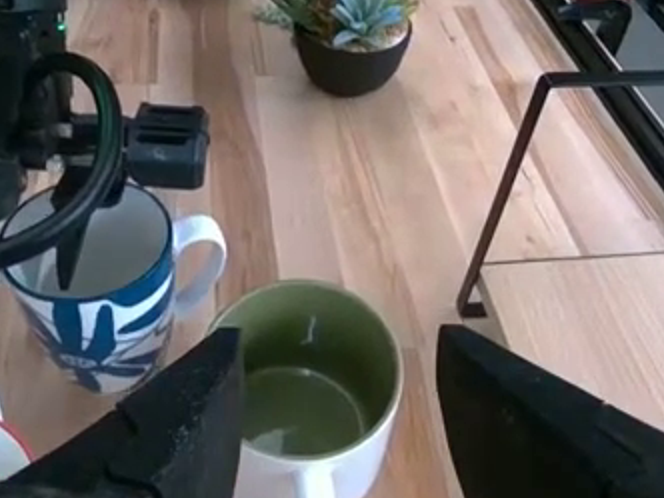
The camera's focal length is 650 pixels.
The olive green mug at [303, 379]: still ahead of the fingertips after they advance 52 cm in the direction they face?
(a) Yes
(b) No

b

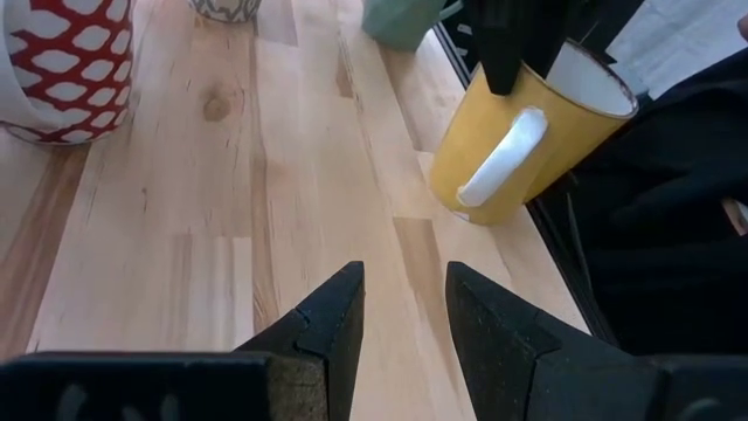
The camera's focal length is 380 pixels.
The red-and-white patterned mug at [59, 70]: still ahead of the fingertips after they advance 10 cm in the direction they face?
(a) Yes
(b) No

b

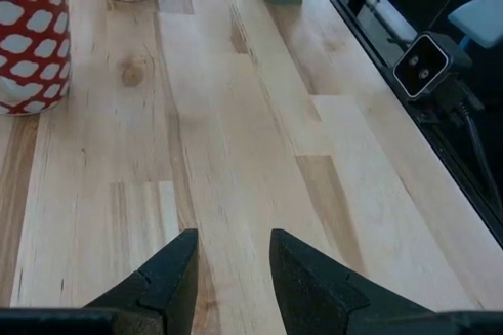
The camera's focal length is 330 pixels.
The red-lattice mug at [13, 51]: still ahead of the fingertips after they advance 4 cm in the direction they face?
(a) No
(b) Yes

b

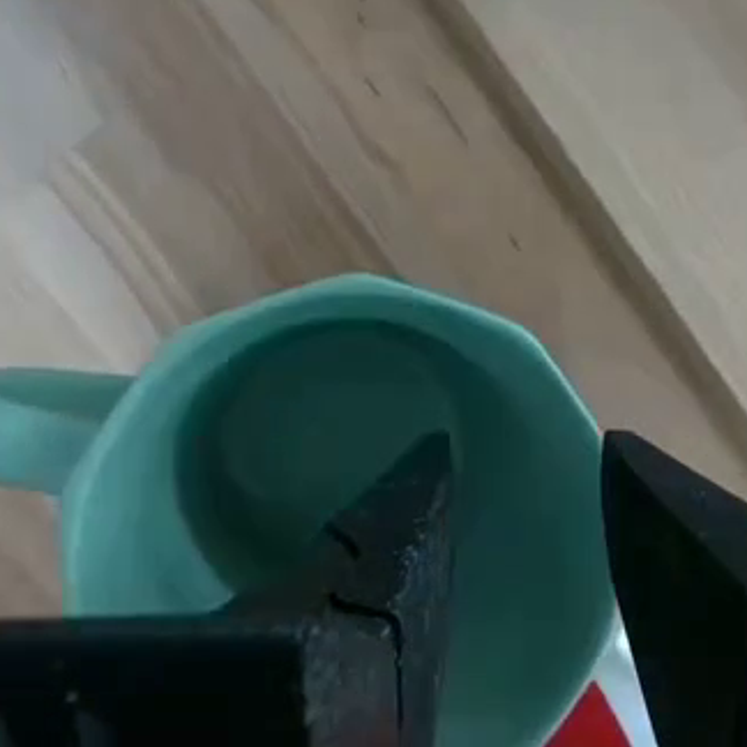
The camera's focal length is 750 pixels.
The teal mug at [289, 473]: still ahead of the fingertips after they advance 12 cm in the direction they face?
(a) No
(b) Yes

a

